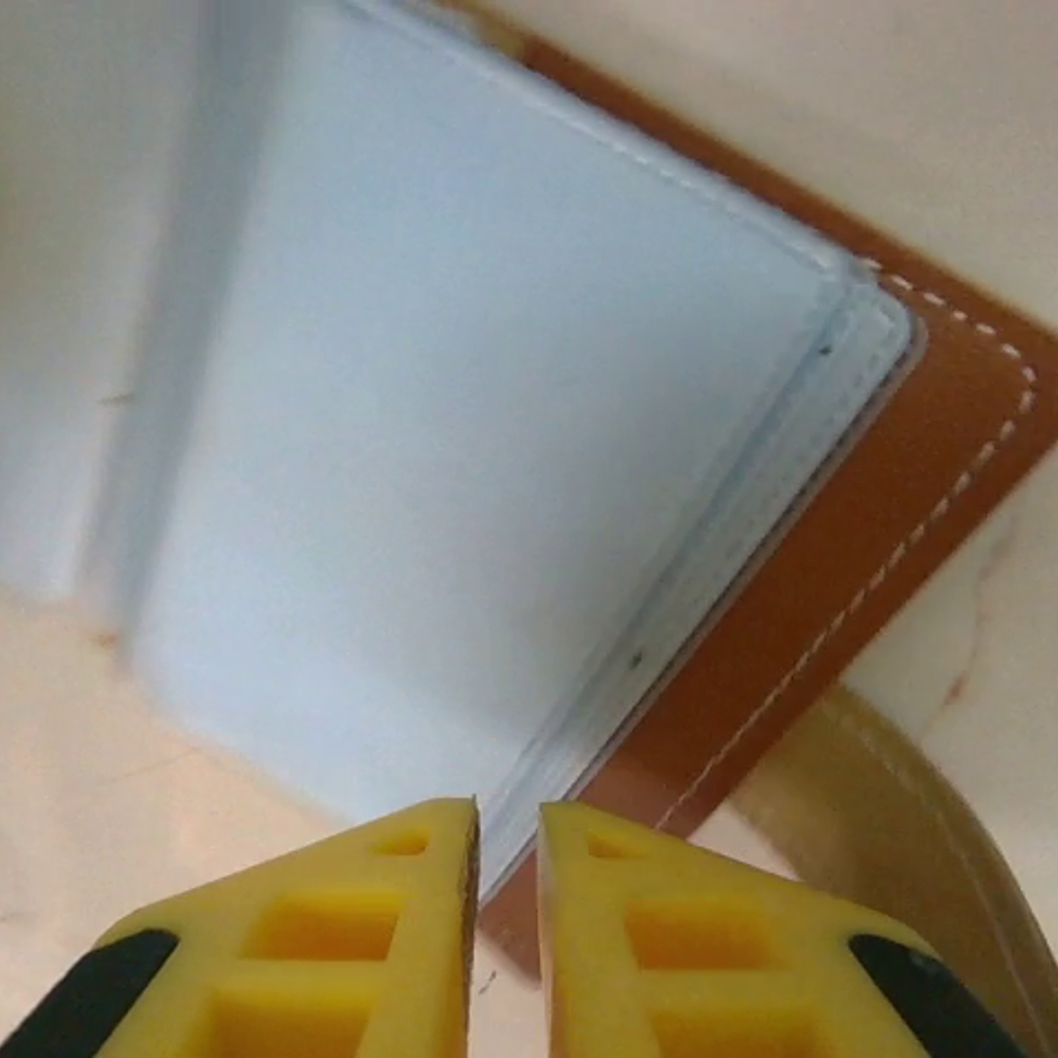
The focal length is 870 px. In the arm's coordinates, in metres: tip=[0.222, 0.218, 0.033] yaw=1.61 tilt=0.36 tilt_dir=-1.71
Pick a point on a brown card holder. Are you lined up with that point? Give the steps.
Brown card holder: pixel (997, 386)
Spot straight below the gripper: (558, 742)
Error right in the picture: about 0.039 m
Error up in the picture: about 0.051 m
Picture right, in the arm's axes = (cos(yaw), sin(yaw)) = (cos(1.61), sin(1.61)) = (-0.039, 0.999)
Picture up, in the arm's axes = (-sin(yaw), cos(yaw)) = (-0.999, -0.039)
Move = error right * picture right + error up * picture up = 0.039 * (-0.039, 0.999) + 0.051 * (-0.999, -0.039) = (-0.052, 0.037) m
Goal = tip + move = (0.222, 0.218) + (-0.052, 0.037) = (0.170, 0.255) m
Distance to move = sqrt((-0.052)^2 + 0.037^2) = 0.064 m
Lined up (within 0.02 m)? 0.064 >= 0.02, so no
